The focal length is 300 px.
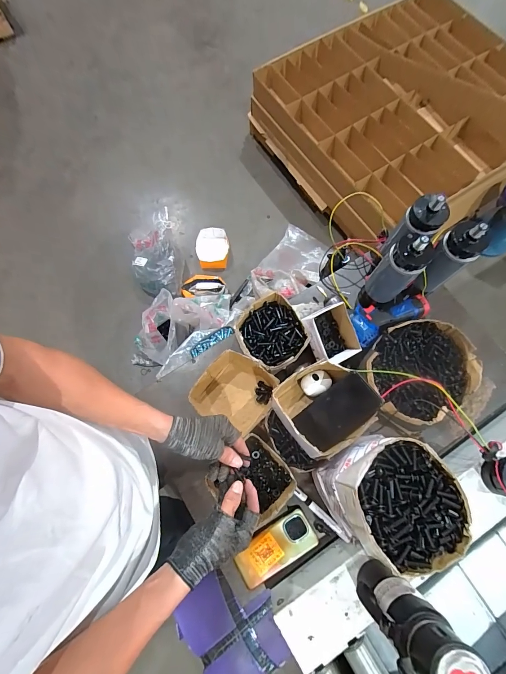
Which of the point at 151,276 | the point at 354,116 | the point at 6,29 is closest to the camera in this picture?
the point at 151,276

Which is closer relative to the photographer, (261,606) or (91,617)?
(91,617)

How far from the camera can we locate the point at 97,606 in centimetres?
35.7

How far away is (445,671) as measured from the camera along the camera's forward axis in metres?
0.293

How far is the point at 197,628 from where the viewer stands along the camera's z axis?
0.836 meters

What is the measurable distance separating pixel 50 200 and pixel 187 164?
2.366 ft

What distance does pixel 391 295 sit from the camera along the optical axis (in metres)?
0.684

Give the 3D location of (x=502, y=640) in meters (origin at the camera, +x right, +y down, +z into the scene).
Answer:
(0.436, 0.531, 0.496)

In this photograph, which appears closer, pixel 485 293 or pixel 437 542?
pixel 437 542

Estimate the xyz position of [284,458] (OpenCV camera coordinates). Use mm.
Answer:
(62, 239, 576)

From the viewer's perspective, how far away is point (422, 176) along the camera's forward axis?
54.22 inches

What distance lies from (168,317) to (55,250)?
2.476ft

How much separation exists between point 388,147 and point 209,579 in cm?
184.2

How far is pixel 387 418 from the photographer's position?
620 mm

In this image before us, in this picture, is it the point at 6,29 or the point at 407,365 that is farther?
the point at 6,29

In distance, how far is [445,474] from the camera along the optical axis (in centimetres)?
40.8

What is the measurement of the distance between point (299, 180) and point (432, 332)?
120.3 centimetres

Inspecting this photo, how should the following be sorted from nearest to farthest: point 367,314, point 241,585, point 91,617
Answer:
point 91,617
point 241,585
point 367,314

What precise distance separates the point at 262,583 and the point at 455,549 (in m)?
0.371

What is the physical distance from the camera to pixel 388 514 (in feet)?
1.258

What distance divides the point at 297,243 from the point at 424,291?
0.730 metres

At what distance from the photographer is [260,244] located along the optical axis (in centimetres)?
163.1

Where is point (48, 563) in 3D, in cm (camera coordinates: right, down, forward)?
(-18.2, 20.3, 26.0)
